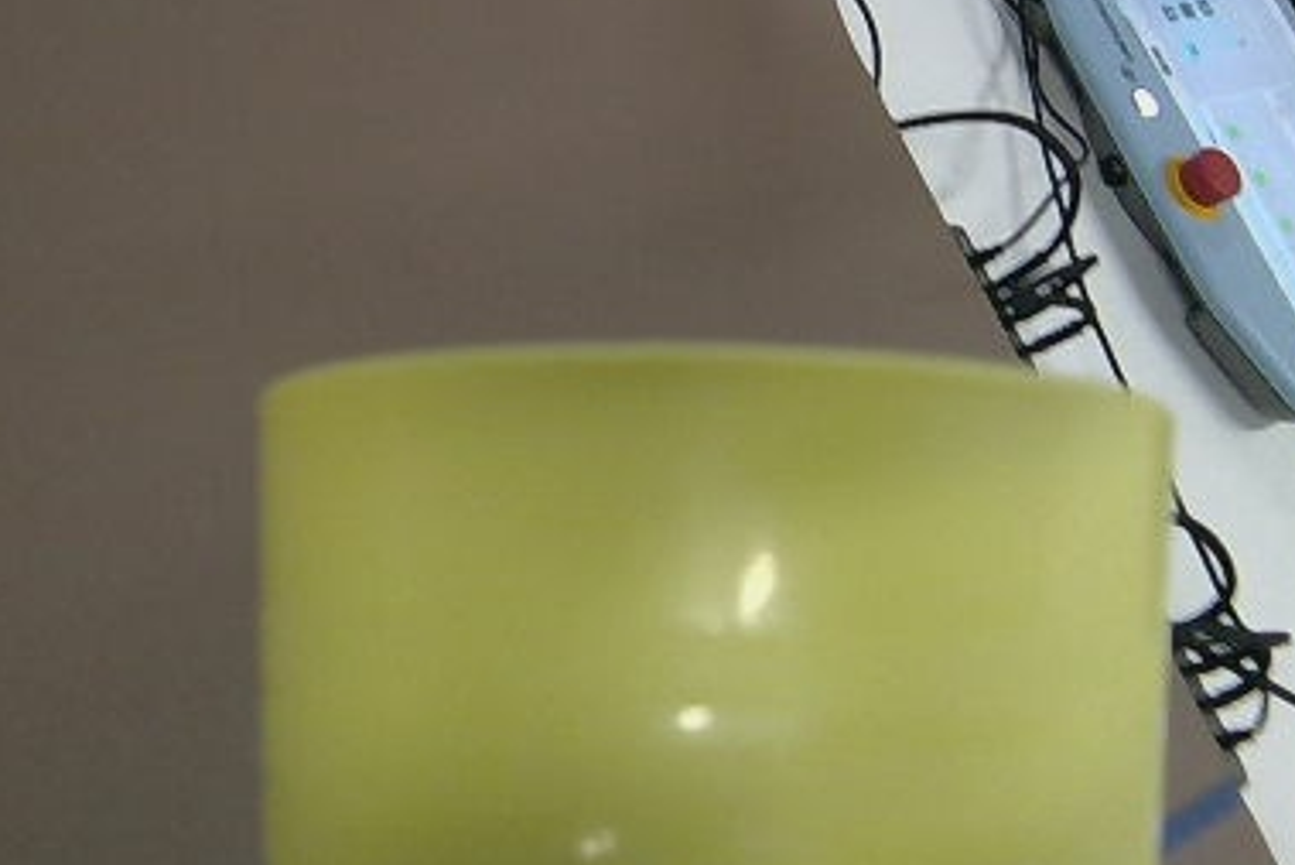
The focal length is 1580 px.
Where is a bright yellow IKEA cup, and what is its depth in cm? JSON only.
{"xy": [719, 682], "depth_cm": 11.1}
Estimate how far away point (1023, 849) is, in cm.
11.6
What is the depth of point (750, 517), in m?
0.112
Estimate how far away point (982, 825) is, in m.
0.114
